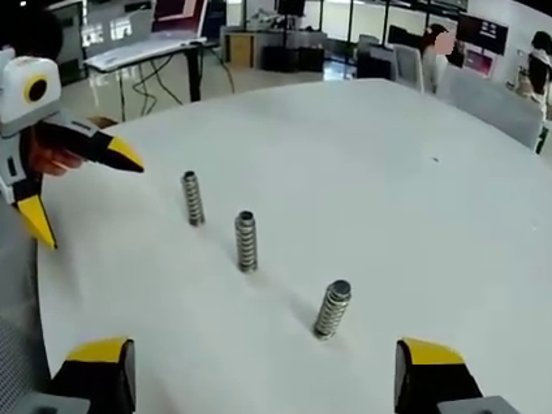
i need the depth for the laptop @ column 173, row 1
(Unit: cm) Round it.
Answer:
60 cm
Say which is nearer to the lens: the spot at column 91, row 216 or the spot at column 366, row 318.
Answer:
The spot at column 366, row 318
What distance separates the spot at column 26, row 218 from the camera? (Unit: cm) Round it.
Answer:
15 cm
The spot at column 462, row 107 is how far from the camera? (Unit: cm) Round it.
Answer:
85 cm
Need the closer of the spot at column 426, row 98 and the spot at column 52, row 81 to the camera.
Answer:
The spot at column 52, row 81
